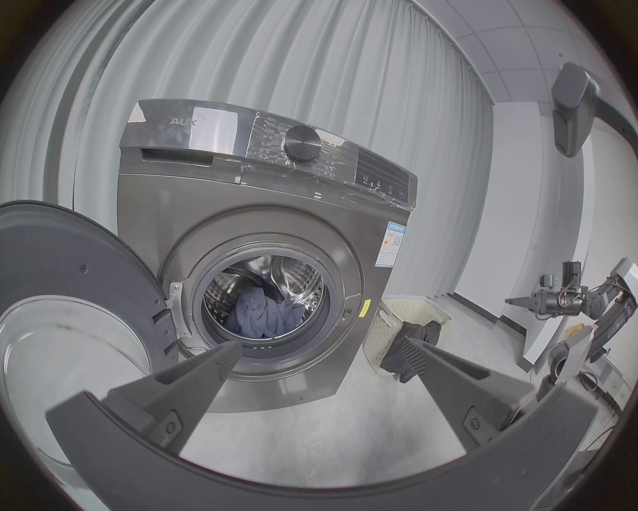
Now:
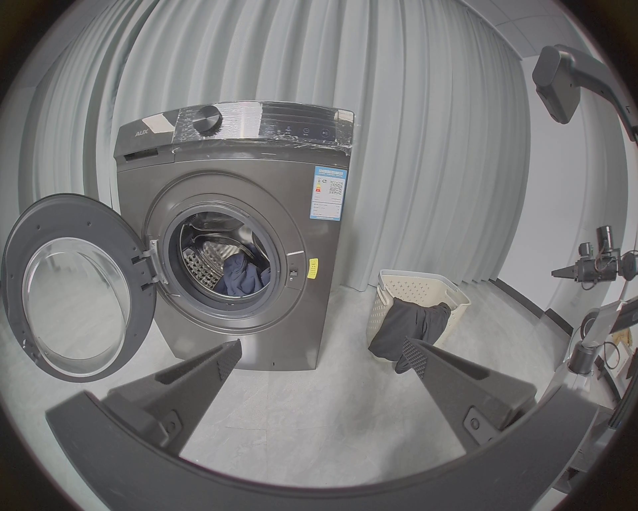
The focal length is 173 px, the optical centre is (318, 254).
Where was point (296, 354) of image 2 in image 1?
[326, 385]
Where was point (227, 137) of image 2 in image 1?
[321, 174]
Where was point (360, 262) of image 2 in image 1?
hidden
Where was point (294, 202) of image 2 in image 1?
[366, 252]
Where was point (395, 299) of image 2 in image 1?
[404, 323]
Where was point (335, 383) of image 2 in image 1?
[353, 403]
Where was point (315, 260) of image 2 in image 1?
[368, 301]
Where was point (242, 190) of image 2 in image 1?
[321, 235]
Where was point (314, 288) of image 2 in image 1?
[360, 325]
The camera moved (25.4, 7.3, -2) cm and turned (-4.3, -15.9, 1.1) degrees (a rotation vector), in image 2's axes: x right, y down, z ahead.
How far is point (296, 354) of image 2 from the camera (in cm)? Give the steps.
Same point in image 1: (326, 385)
Lens distortion: too large to triangulate
Depth by eye ≈ 54.7 cm
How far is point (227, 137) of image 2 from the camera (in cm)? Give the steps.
Same point in image 1: (321, 174)
Lens distortion: too large to triangulate
Depth by eye ≈ 26.9 cm
